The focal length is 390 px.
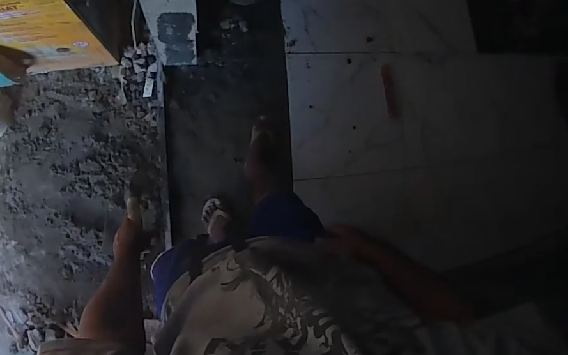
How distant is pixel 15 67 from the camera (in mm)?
1232

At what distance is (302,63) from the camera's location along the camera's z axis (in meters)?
1.556

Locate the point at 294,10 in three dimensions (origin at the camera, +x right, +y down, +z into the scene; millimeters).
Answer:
(61, -683, 1530)

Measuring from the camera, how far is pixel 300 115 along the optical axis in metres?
1.559

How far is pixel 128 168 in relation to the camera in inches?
56.44

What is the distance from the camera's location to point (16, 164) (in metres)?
1.374

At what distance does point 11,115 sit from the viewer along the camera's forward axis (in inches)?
53.66

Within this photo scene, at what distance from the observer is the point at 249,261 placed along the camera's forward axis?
48.8 centimetres

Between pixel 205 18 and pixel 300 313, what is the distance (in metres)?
1.367

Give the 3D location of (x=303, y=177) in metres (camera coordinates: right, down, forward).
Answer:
(0.078, 0.002, 1.589)

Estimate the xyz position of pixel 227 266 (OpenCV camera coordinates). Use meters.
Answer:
(-0.071, 0.120, 0.514)

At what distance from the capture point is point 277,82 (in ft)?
5.040

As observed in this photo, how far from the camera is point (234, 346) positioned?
33.7 centimetres
